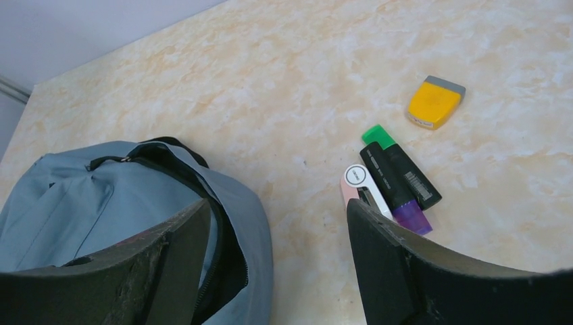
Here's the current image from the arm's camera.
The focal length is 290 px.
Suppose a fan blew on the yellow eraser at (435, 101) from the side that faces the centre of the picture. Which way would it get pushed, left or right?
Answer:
right
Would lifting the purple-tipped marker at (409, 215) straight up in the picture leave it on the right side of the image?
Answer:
yes
